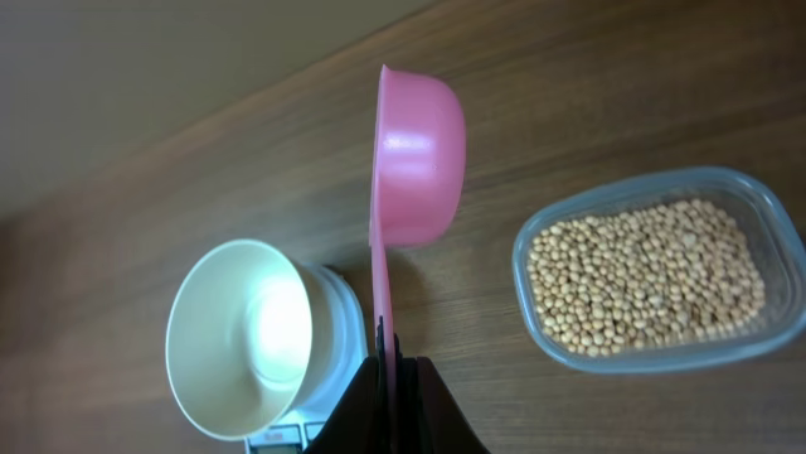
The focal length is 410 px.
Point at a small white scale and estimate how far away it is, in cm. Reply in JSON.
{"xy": [290, 435], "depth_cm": 39.9}
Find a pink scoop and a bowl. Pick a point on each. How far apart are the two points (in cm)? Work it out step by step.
Pink scoop: pixel (418, 169), depth ≈ 13.8 cm
Bowl: pixel (718, 184), depth ≈ 25.4 cm
Gap in the image plane ≈ 19.5 cm
Depth gap = 25.4 - 13.8 = 11.6 cm
Distance = √(gap in the image plane² + depth gap²) = √(19.5² + 11.6²) = 22.7 cm
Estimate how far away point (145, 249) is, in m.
0.59
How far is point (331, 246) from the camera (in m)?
0.45
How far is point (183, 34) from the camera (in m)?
0.46
